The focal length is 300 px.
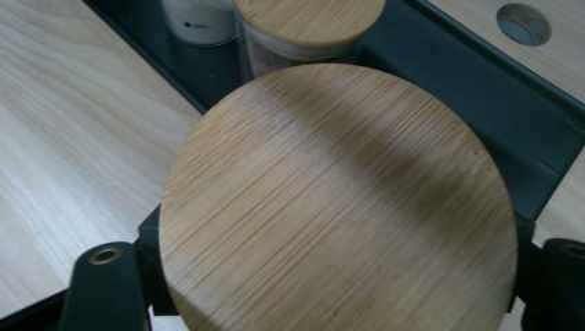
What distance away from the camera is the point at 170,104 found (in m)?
0.214

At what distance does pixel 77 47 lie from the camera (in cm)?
22.4

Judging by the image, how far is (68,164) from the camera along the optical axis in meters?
0.193

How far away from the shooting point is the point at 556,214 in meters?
0.207

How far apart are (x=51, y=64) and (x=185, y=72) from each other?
0.102 m

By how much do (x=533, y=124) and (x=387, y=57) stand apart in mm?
116

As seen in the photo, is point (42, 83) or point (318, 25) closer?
point (318, 25)

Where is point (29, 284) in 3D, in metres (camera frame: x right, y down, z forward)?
(-0.148, 0.067, 0.169)

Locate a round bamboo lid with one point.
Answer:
(338,200)

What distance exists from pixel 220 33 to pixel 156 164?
0.328ft

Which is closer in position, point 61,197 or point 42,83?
point 61,197

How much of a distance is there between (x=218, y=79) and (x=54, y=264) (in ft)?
0.496

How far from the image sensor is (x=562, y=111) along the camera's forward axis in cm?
22.1

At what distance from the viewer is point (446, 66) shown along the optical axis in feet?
0.753

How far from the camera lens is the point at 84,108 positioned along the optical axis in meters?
0.208

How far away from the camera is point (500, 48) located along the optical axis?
0.835ft

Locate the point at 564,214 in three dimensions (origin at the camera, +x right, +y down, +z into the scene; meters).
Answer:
(0.191, 0.034, 0.208)
